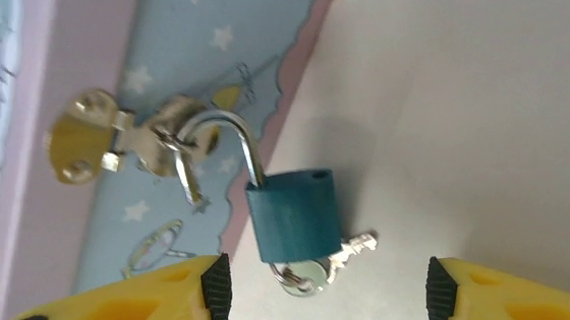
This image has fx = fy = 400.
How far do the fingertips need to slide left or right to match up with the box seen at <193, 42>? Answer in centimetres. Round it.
3 centimetres to the left, approximately.
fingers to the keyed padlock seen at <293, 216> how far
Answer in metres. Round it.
Looks like 0.02 metres.
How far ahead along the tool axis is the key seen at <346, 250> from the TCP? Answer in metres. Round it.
Approximately 0.02 metres.
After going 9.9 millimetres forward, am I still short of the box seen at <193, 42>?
Yes
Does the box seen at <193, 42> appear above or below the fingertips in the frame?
The box seen at <193, 42> appears above the fingertips in the frame.
